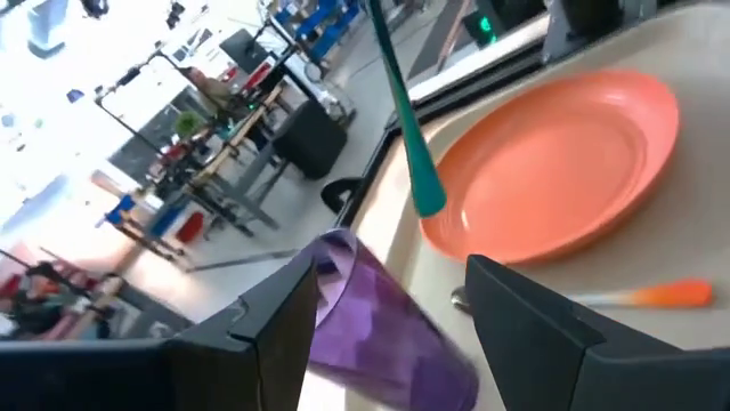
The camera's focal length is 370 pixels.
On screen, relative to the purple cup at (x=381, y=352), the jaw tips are higher.
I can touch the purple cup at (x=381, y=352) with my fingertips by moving 2 millimeters to the left, 101 millimeters down and 82 millimeters forward.
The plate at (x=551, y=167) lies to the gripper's right.
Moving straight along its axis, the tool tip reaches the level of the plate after 271 millimeters.
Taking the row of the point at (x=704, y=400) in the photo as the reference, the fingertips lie above it.
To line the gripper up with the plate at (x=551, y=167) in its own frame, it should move 176 millimeters to the right and 33 millimeters down.
